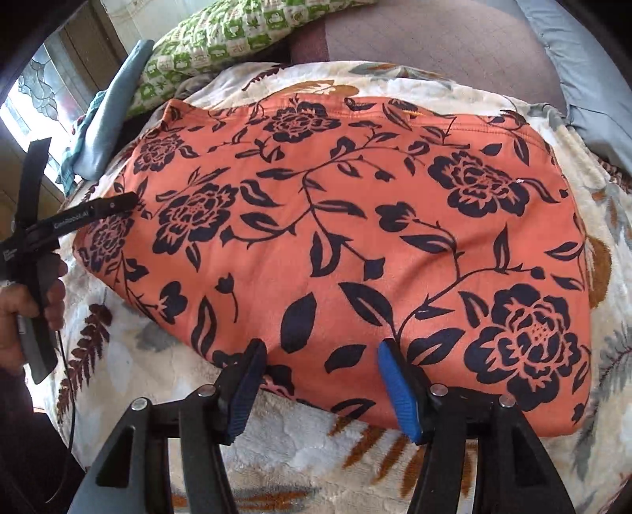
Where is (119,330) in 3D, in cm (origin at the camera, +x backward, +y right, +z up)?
(-15.1, -17.3, -4.5)

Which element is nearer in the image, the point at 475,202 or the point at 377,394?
the point at 377,394

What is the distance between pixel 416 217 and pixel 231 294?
0.118 metres

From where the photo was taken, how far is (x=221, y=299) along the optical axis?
0.426 ft

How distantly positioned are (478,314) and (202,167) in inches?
9.49

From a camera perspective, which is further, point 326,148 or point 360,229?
point 326,148

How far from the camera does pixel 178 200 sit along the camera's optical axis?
171 millimetres

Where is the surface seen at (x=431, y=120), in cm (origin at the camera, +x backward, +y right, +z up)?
(-17.8, 10.6, 15.1)

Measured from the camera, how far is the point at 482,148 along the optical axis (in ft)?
0.502

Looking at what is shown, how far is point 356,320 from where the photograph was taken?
121 millimetres

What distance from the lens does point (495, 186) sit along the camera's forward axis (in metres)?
0.133

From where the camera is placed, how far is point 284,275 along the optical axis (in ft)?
0.433

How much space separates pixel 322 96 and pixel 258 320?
236 millimetres

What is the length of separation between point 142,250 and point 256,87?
1.085 ft

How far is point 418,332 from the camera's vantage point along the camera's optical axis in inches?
4.52

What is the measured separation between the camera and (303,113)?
0.683 ft

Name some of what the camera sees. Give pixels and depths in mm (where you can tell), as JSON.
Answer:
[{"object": "mauve sheet", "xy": [434, 35]}, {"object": "cream leaf-print blanket", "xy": [300, 446], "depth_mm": 107}, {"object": "window", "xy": [35, 99]}]

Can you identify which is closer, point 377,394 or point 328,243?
point 377,394
